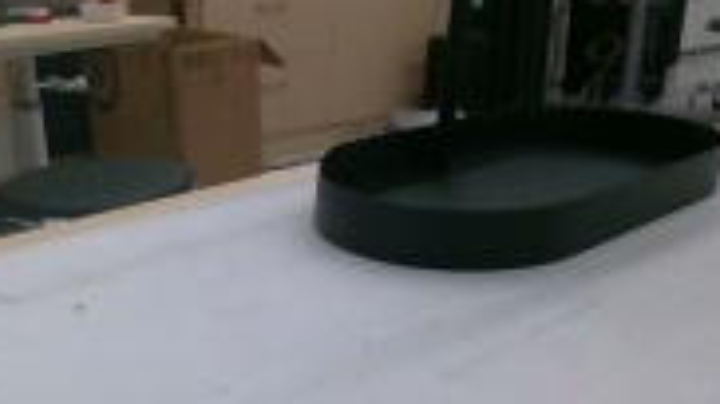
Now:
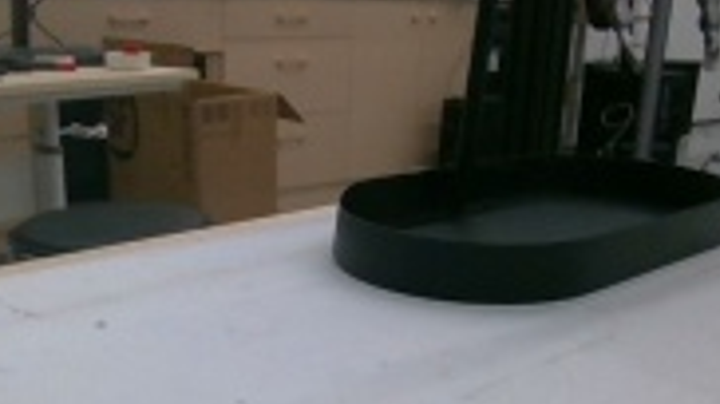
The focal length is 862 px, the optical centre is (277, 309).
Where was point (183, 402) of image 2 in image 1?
[164, 390]
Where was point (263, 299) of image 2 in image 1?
[243, 273]
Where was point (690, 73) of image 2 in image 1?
[677, 1]
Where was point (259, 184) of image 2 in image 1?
[242, 132]
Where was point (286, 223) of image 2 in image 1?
[267, 186]
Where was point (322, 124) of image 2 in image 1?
[305, 67]
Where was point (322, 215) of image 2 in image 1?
[303, 177]
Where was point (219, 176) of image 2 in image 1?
[202, 125]
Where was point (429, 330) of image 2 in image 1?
[412, 303]
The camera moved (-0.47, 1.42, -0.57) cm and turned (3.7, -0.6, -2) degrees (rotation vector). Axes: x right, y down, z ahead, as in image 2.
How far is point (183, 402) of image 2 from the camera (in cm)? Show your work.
Same point in image 1: (164, 390)
Lens distortion: small
Corrected for the turn = (164, 390) rotated by (-3.7, 0.6, 2) degrees = (169, 443)
Parallax in y = 443 - 402 = 41 px
Pixels from centre = 443 - 309 = 134 px
Depth = (focal length × move down - pixels from centre × move ahead) / parallax = (862 × 1.42 - 134 × (-0.57)) / 41 = (1224.04 - (-76.38)) / 41 = 1300.42 / 41 = 31.7 cm
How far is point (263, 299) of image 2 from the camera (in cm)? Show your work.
Same point in image 1: (243, 273)
Lens distortion: small
Corrected for the turn = (243, 273) rotated by (-3.7, 0.6, 2) degrees = (252, 328)
Parallax in y = 328 - 299 = 29 px
Pixels from centre = 328 - 309 = 19 px
Depth = (focal length × move down - pixels from centre × move ahead) / parallax = (862 × 1.42 - 19 × (-0.57)) / 29 = (1224.04 - (-10.83)) / 29 = 1234.87 / 29 = 42.6 cm
